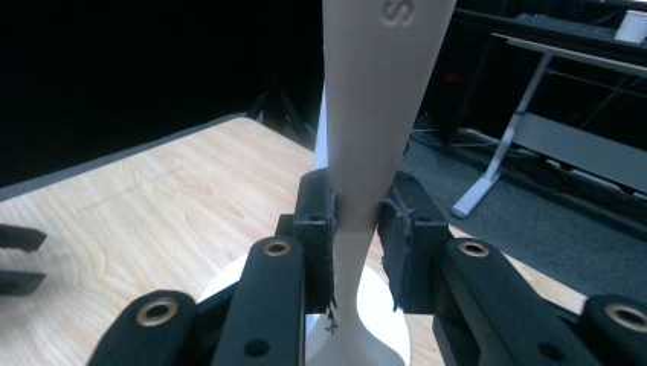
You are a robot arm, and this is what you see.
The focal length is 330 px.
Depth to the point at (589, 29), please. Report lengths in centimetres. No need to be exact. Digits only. 104
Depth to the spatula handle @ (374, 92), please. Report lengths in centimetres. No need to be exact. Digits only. 6
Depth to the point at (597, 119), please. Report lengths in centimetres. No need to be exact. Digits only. 137
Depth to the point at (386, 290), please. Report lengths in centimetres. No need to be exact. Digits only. 36
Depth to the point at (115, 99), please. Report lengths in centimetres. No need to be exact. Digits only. 109
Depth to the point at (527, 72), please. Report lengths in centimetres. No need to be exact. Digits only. 158
